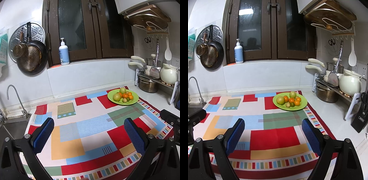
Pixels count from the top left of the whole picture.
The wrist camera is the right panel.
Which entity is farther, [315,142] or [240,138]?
[240,138]

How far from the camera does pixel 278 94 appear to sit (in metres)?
0.612

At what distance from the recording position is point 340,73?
462 millimetres

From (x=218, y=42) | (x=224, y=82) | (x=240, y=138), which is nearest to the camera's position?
(x=240, y=138)

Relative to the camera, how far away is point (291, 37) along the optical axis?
1.943 feet

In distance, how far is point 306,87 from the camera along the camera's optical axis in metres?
0.688

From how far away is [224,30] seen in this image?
1.470 ft

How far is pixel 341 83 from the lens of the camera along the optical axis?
1.277 feet

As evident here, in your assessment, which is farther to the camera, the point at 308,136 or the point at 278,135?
the point at 278,135

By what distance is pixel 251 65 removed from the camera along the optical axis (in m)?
0.561

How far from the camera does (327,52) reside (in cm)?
58.8

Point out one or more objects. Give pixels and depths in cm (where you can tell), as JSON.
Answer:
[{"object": "white jar", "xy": [350, 83]}, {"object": "green plate", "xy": [302, 106], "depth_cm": 47.2}, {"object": "knife block", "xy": [359, 124]}, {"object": "colourful patchwork cloth", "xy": [272, 124], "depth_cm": 36.5}]

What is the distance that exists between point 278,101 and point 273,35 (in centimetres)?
48.8

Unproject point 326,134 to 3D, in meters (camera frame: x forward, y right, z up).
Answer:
(0.296, 0.217, -0.189)

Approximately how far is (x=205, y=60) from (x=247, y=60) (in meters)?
0.340

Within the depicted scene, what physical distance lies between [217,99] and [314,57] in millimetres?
889

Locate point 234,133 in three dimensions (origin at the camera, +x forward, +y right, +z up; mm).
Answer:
(72, -45, -45)

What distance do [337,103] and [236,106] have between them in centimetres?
72.4
